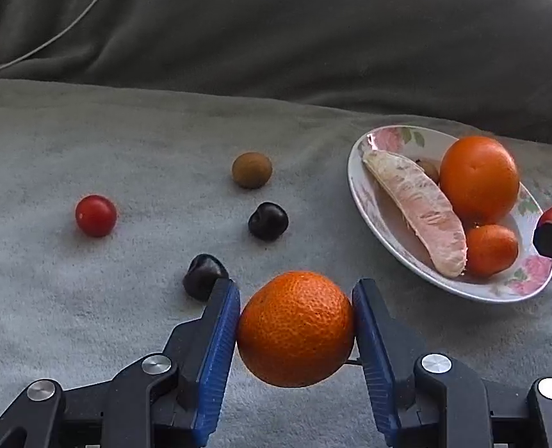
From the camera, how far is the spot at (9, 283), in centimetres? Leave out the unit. 18.2
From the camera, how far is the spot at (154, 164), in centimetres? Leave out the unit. 26.5
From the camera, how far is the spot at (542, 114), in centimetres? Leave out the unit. 43.2
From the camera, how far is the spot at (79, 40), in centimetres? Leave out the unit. 31.4
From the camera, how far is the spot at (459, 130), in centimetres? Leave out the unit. 39.7
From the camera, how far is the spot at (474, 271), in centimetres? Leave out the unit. 23.9
